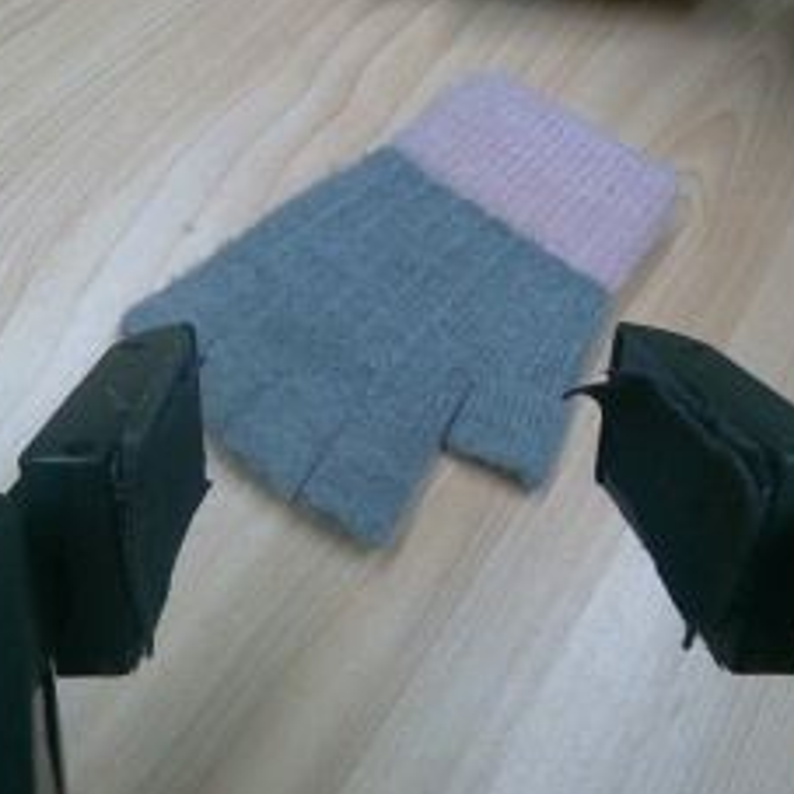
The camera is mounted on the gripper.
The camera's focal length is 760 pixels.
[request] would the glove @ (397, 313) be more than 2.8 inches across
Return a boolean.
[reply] True
